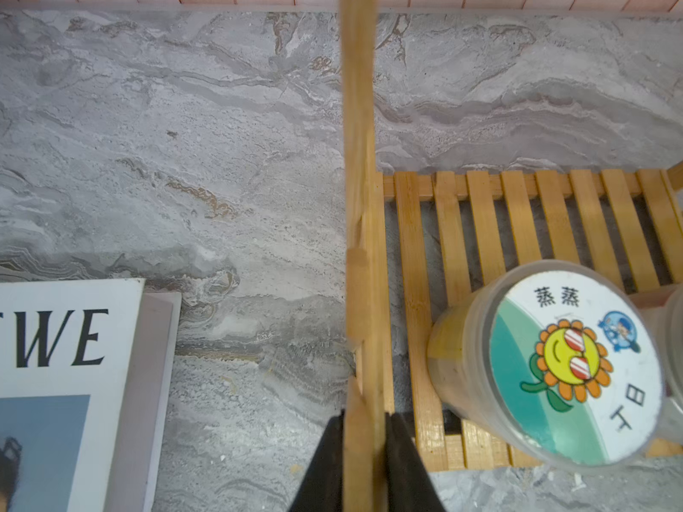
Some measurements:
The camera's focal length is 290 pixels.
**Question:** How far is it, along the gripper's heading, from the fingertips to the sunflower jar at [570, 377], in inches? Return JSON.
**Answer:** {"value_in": 1}

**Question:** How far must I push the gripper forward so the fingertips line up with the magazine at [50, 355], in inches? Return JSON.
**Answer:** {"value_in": 3}

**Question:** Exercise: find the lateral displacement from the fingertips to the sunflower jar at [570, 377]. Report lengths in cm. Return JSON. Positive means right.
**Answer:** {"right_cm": 9}

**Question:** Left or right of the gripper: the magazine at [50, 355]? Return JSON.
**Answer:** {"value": "left"}

